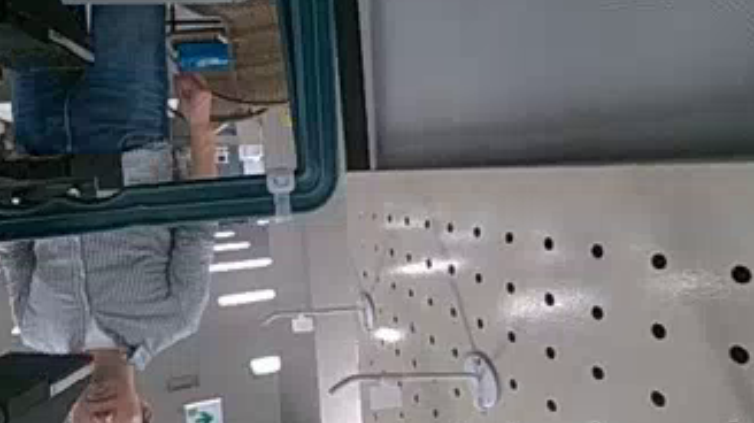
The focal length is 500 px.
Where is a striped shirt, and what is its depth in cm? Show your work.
Location: (120, 279)
Edge pixels: (14, 313), (208, 287)
Size in pixels = √((208 − 14)² + (313 − 287)²) = 196 px
True size ≈ 47.0 cm
Distance = focal length × true size ÷ size in pixels = 500 × 47.0 ÷ 196 = 119.9 cm
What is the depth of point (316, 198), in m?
0.151
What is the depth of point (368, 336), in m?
0.485
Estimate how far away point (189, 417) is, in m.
3.113
